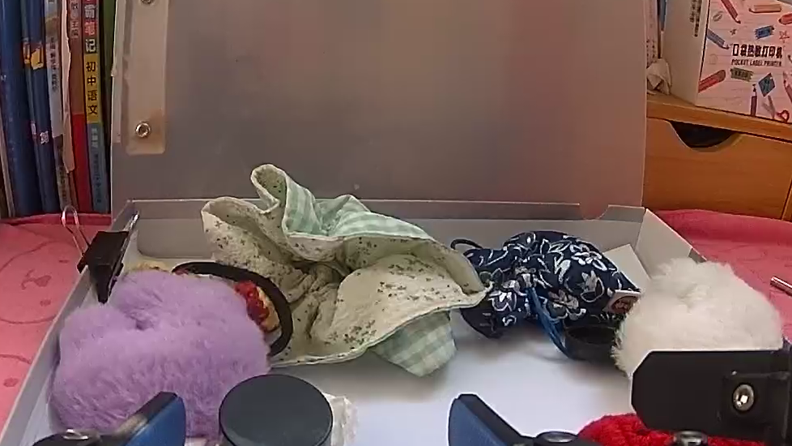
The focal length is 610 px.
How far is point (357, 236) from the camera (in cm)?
23.2
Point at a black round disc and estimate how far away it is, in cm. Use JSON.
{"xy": [276, 422], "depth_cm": 16.7}
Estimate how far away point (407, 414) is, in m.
0.22
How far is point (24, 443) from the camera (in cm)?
16.0
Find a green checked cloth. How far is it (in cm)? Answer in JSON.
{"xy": [366, 279], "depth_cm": 23.6}
